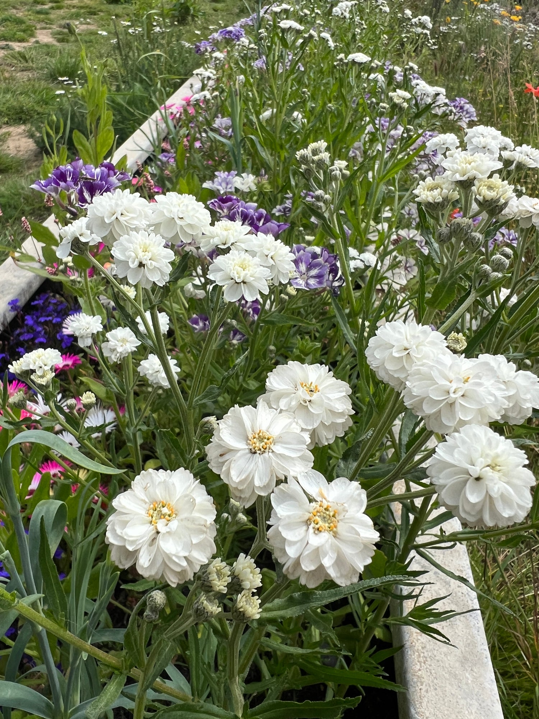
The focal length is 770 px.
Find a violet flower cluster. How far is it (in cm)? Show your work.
Pixel: (81, 181)
Edge pixels: (30, 186), (130, 176)
Apparent span = sqrt((130 - 30)^2 + (186 - 176)^2) = 100 px
Real span: about 3.2 cm
Distance from the camera = focal length * real span / apparent span = 770 * 3.2 / 100 = 24.6 cm
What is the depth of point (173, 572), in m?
0.139
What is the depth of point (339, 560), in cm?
13.8
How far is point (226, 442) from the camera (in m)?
0.145
